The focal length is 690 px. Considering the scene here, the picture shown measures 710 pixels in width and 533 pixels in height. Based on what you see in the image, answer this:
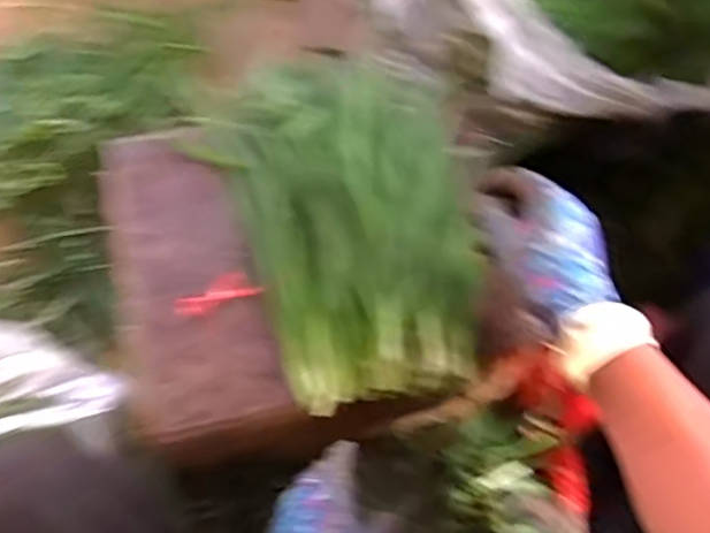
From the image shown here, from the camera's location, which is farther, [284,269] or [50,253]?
[50,253]

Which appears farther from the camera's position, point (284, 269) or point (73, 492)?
point (284, 269)

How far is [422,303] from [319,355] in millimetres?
112

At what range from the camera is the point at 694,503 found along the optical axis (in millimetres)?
426

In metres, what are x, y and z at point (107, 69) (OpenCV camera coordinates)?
(-0.396, -0.315, 1.103)

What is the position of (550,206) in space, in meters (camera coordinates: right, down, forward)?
(0.147, -0.045, 0.525)

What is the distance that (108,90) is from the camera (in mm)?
1095

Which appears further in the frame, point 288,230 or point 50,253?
point 50,253

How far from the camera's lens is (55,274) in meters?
0.962

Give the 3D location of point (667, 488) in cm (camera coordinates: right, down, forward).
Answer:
(19.6, 13.9, 44.0)

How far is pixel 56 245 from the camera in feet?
3.265

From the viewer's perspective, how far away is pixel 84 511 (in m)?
0.437

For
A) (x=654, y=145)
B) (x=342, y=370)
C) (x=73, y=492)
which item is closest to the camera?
(x=73, y=492)

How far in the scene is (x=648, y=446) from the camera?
0.451 meters

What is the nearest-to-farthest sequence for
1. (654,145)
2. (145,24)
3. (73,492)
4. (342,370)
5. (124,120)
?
(73,492) → (342,370) → (654,145) → (124,120) → (145,24)

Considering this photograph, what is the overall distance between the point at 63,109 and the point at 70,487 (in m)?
0.792

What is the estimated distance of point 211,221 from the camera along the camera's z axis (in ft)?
2.472

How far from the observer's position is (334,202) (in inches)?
28.32

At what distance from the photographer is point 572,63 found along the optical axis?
30.55 inches

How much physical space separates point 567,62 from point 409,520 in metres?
0.546

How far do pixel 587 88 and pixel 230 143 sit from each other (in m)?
0.408

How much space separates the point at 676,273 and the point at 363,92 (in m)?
0.453

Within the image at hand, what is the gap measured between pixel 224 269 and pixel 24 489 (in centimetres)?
33.8
